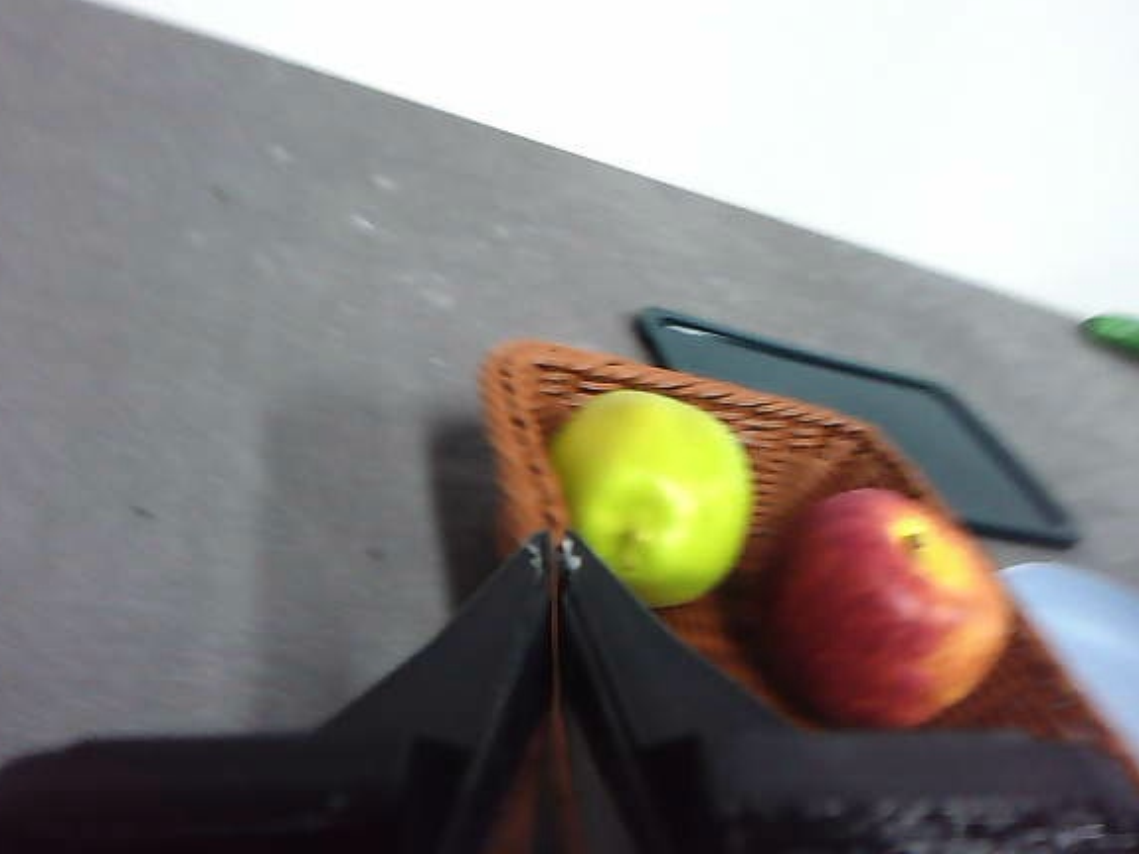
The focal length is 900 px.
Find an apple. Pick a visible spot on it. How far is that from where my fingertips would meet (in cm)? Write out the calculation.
Where the fingertips would meet: pixel (554, 562), depth ~ 13.3 cm
Apple: pixel (884, 603), depth ~ 26.8 cm
Ahead = object depth - fingertip depth = 26.8 - 13.3 = 13.5 cm
Right of the fingertips ~ 9.8 cm
Down from the fingertips ~ 3.9 cm
Distance = sqrt(ahead**2 + right**2 + down**2) = sqrt(13.5**2 + 9.8**2 + 3.9**2) = 17.1 cm
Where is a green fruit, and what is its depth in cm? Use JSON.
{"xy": [655, 495], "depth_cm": 26.3}
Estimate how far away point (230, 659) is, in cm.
24.7
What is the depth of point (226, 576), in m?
0.27
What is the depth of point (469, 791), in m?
0.07
